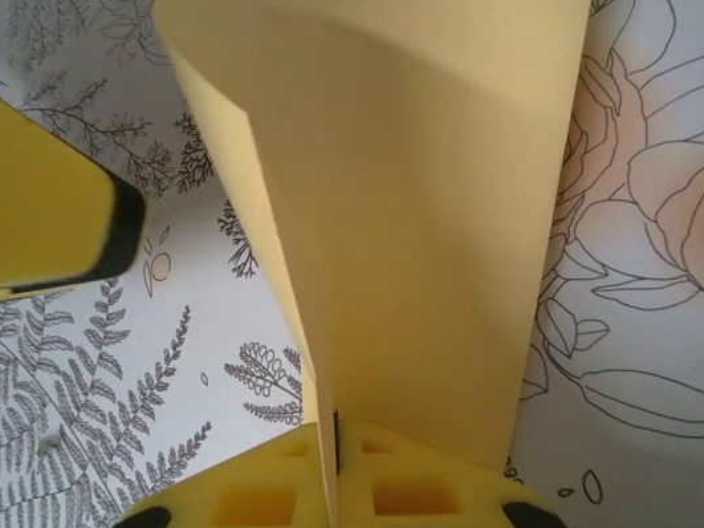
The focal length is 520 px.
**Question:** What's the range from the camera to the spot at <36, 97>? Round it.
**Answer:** approximately 18 centimeters

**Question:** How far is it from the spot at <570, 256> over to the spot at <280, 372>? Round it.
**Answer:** approximately 6 centimeters

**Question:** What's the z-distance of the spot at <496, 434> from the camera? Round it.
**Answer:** approximately 9 centimeters

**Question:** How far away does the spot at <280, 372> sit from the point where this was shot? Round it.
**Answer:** approximately 11 centimeters

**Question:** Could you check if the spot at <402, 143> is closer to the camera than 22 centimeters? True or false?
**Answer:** true

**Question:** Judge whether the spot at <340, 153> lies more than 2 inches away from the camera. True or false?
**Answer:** true

